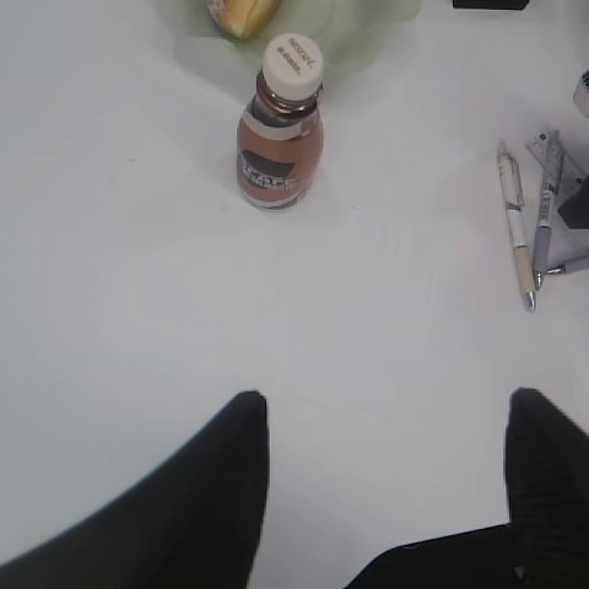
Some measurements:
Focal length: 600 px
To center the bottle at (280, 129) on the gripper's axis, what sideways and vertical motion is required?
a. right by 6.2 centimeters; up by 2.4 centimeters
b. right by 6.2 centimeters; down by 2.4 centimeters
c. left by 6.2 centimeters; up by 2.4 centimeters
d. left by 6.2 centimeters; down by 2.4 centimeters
c.
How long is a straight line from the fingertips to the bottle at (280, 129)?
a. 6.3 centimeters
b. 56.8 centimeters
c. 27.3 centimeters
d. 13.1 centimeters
c.
